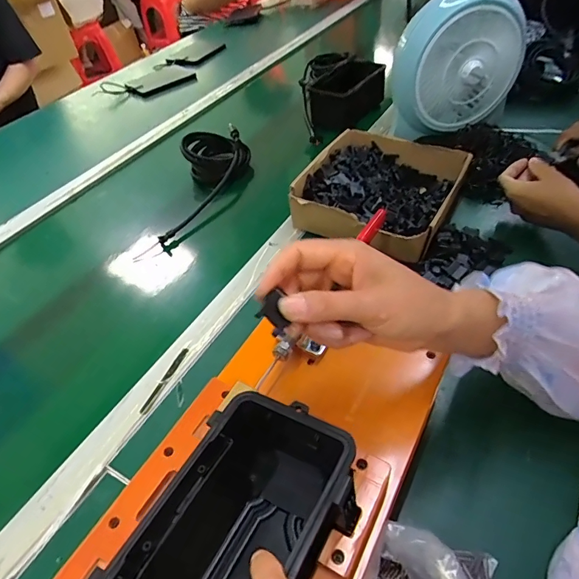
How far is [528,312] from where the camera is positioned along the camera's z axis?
0.345m

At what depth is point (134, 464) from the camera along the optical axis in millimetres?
423

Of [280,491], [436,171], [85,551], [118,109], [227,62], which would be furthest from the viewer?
[227,62]

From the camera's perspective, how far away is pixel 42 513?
401mm

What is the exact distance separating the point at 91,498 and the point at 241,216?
38.47 inches

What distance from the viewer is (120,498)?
303 mm

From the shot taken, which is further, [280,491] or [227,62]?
[227,62]

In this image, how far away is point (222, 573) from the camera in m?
0.302

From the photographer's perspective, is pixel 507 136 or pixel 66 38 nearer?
pixel 507 136

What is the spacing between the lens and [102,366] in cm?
141.6

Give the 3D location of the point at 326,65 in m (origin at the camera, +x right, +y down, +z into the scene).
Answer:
(0.093, -0.553, 1.060)

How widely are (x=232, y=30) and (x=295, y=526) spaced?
1414mm

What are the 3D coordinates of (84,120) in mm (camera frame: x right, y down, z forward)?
(-491, -405, 1026)

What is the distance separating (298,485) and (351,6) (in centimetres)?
157.3

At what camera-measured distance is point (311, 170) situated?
644mm

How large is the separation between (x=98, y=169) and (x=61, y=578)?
739 mm

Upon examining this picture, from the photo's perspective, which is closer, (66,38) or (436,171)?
(436,171)

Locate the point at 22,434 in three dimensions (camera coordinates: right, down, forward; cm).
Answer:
(-79.1, 42.9, 126.8)

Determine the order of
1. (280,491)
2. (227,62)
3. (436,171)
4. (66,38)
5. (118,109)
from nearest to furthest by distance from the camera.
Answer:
1. (280,491)
2. (436,171)
3. (118,109)
4. (227,62)
5. (66,38)

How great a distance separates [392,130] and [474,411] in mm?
588

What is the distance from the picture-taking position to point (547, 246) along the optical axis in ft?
1.888

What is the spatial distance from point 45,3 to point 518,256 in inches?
99.83

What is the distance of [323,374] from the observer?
39.7 cm
